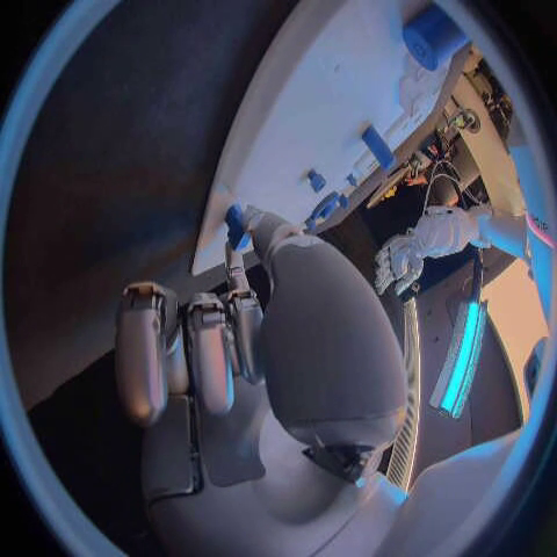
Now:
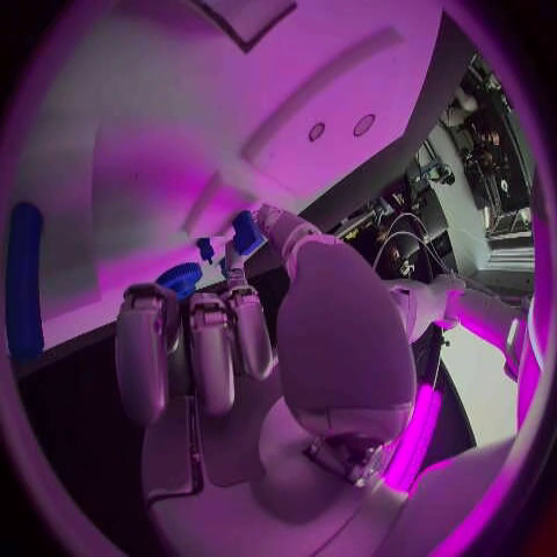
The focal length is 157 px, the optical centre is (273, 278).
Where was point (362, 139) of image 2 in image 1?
[415, 123]
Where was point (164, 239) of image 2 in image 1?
[347, 168]
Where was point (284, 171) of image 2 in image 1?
[391, 141]
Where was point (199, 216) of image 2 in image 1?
[366, 158]
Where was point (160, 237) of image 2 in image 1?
[348, 166]
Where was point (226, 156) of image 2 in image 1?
[382, 135]
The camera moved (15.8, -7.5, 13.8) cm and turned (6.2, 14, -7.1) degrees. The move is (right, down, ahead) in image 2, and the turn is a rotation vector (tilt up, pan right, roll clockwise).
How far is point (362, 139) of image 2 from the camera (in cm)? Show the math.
Same point in image 1: (415, 123)
Lens distortion: too large to triangulate
Depth by eye: about 11.0 cm
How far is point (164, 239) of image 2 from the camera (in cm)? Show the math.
Same point in image 1: (347, 168)
Lens distortion: too large to triangulate
Depth by eye: about 10.1 cm
